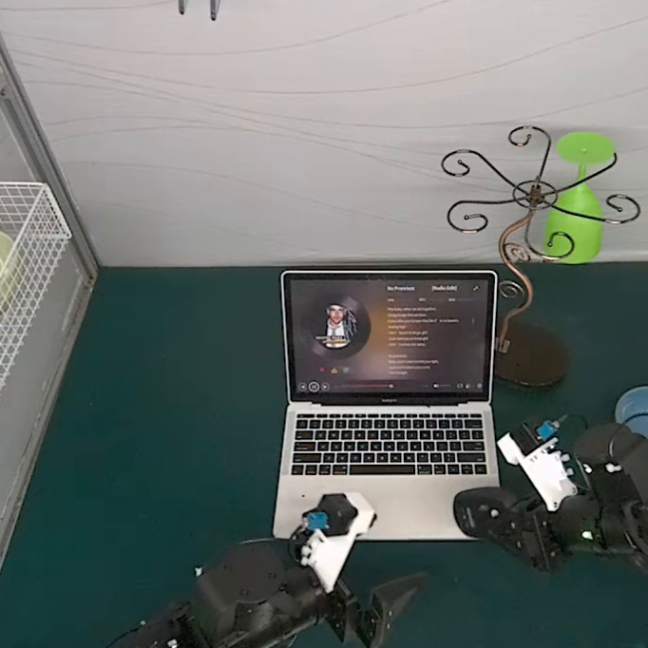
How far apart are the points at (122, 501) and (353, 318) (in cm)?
40.1
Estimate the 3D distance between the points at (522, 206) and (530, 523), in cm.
39.3
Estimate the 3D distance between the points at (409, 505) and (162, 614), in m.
0.411
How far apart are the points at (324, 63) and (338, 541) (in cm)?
66.7
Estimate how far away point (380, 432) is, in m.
1.014
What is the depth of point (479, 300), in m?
0.994
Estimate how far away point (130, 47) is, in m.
0.969
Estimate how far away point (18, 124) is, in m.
1.010
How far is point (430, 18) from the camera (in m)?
0.930
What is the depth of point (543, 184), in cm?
88.5
